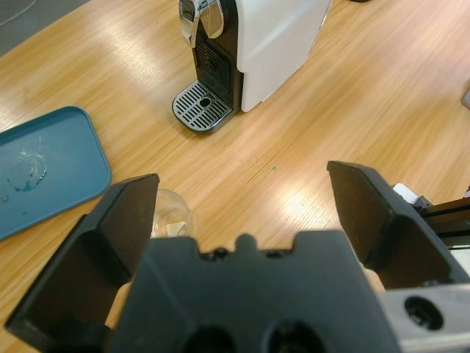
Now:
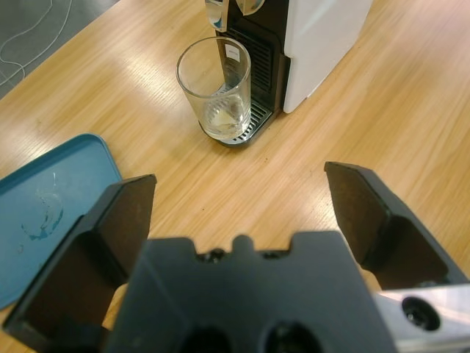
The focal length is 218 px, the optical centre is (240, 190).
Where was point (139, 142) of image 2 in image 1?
[119, 119]
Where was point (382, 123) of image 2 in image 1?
[314, 128]
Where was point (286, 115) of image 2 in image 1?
[243, 113]
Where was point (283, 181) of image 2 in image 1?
[235, 164]
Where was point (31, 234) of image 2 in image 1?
[16, 187]
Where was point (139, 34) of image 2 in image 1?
[126, 24]
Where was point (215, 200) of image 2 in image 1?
[180, 173]
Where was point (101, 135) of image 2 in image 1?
[85, 109]
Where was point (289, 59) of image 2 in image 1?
[242, 73]
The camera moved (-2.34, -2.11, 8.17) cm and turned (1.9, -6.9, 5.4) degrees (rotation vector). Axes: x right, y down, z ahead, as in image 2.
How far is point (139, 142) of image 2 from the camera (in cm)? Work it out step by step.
Same point in image 1: (119, 119)
Lens distortion: small
Corrected for the turn = (119, 119) rotated by (-1.9, 6.9, -5.4) degrees = (147, 140)
Shift in x = 147 - 139 = 8 px, too small to triangulate
Depth by eye ≈ 31.5 cm
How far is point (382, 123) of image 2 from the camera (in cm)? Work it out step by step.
Same point in image 1: (314, 128)
Lens distortion: small
Corrected for the turn = (314, 128) rotated by (-1.9, 6.9, -5.4) degrees = (338, 125)
Shift in x = 338 - 382 = -44 px
Pixels from centre = 338 - 240 = 98 px
Depth = (focal length * move right - pixels from centre * move ahead) / shift = (218 * (-2.34) - 98 * 8.17) / (-44) = (-510.12 - 800.66) / (-44) = -1310.78 / (-44) = 29.8 cm
